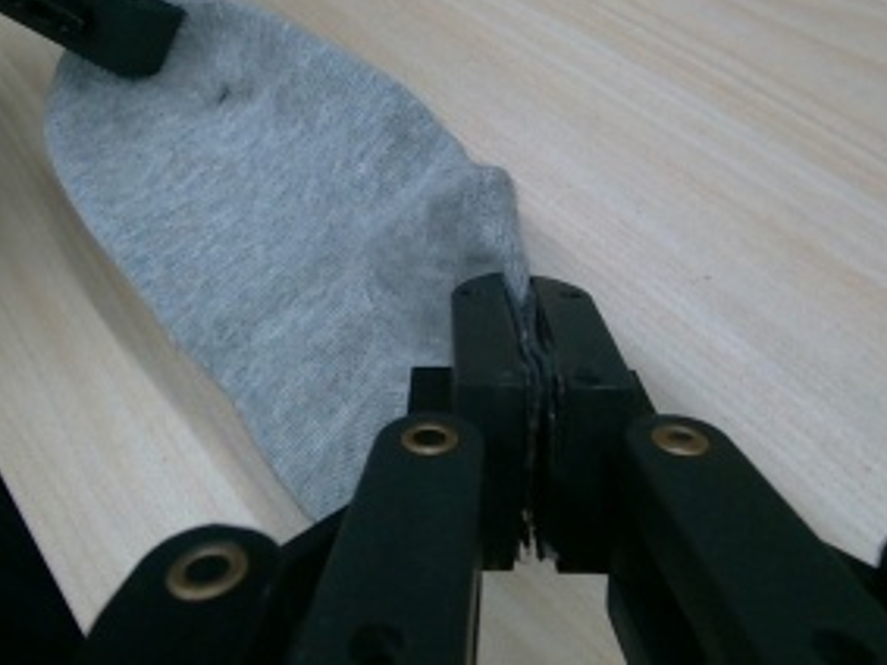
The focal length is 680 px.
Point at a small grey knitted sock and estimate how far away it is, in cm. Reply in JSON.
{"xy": [293, 211], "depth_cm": 17.8}
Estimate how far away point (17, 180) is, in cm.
22.1
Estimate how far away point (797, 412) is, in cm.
15.3
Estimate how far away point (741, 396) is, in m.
0.157
